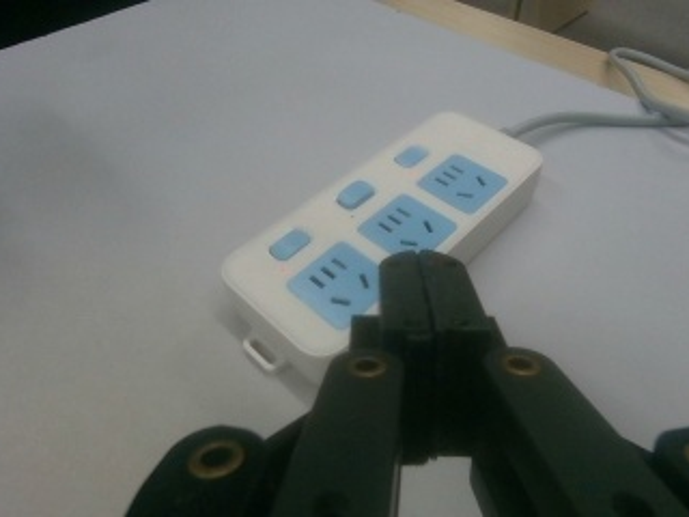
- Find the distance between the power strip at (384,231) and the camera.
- The camera is 211 mm from the power strip at (384,231).
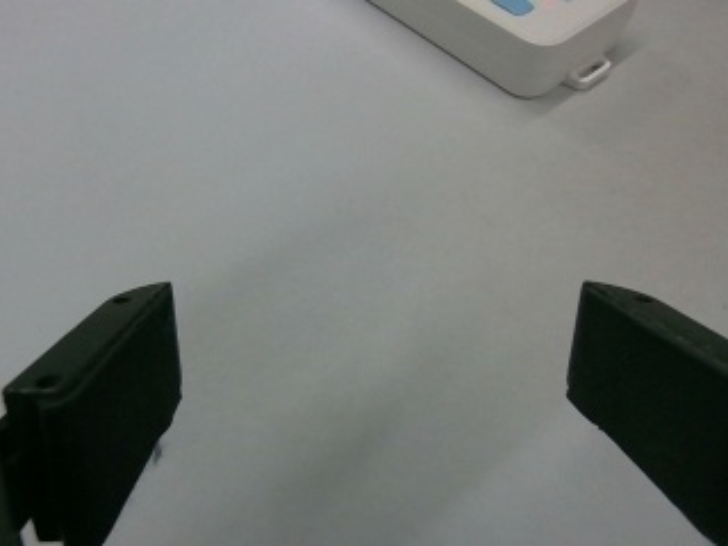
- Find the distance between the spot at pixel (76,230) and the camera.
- The camera is 195 mm from the spot at pixel (76,230).
